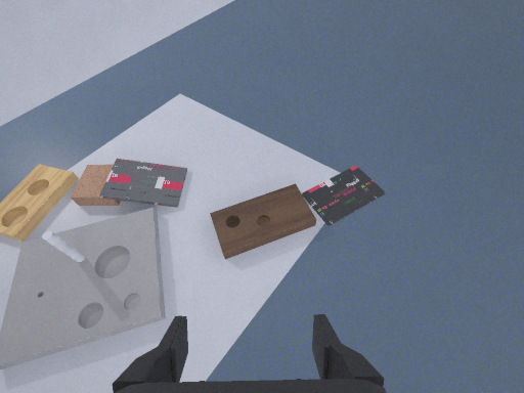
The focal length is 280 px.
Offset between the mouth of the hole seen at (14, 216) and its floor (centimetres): 0.8cm
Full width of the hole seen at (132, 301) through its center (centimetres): 1.6cm
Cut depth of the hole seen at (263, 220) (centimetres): 0.4cm
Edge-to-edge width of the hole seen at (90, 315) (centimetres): 2.3cm
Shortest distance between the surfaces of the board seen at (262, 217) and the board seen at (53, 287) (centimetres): 6.3cm
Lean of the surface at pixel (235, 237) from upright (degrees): 90 degrees
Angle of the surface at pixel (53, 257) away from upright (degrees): 90 degrees
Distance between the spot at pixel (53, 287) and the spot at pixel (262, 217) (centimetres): 22.5cm
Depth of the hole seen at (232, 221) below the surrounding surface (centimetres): 0.8cm
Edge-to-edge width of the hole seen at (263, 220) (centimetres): 1.5cm
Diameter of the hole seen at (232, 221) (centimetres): 1.6cm
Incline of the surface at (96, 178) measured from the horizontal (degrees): 0 degrees
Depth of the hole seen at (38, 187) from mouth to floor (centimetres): 0.9cm
